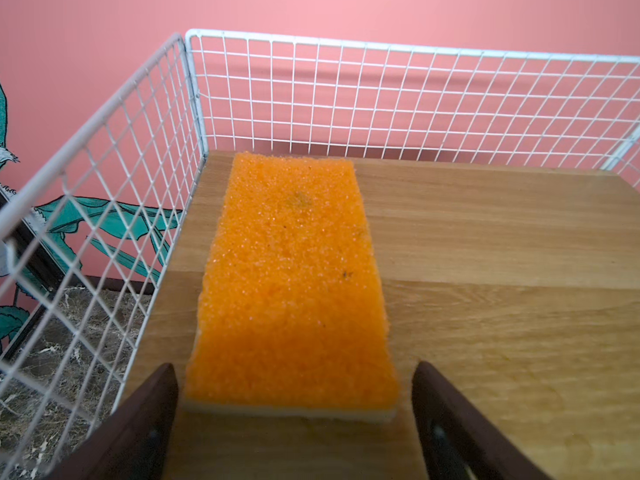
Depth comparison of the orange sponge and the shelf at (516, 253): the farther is the shelf.
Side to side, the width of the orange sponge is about 6.6 centimetres.
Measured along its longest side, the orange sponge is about 11.2 centimetres.
